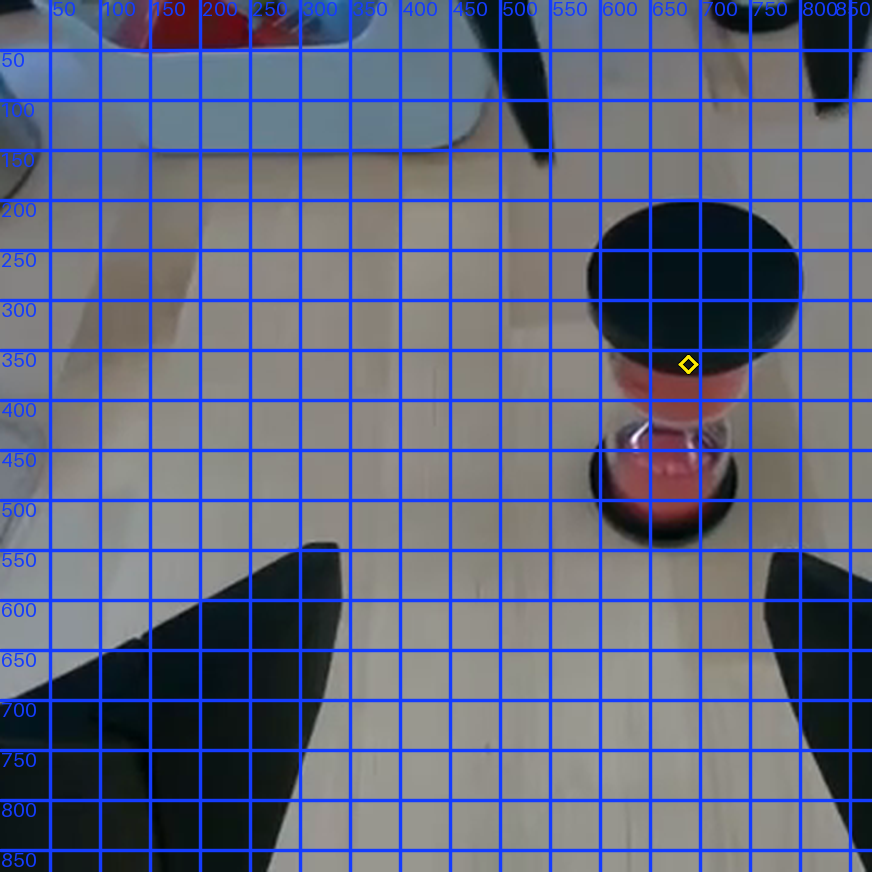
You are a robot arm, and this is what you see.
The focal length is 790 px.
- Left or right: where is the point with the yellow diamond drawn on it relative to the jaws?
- Right
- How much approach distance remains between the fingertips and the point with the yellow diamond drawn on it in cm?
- 6.4 centimetres
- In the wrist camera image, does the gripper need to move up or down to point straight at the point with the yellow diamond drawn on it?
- Up
